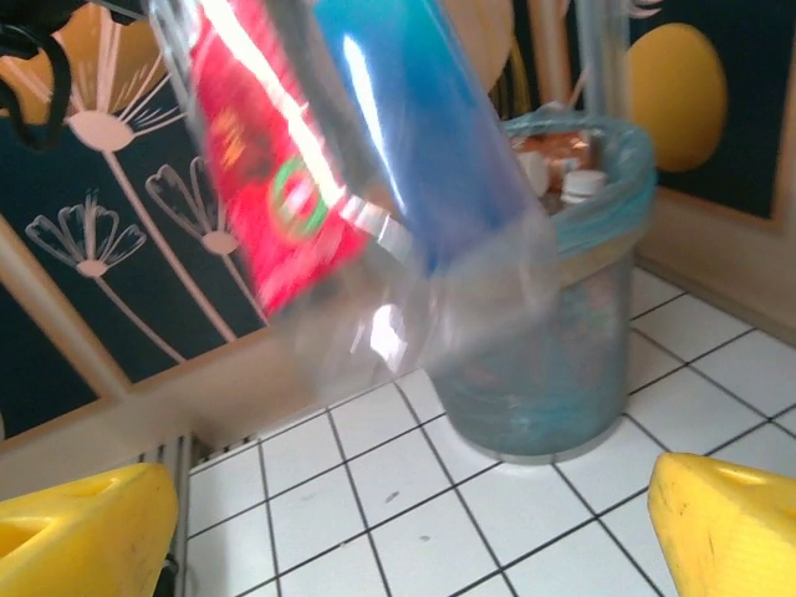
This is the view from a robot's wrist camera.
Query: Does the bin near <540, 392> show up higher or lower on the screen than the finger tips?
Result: higher
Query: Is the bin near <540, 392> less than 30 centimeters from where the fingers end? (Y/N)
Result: N
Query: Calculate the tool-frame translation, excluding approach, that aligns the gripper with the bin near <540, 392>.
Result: right 12.4 centimeters, then down 19.2 centimeters
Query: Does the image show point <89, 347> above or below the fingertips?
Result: above
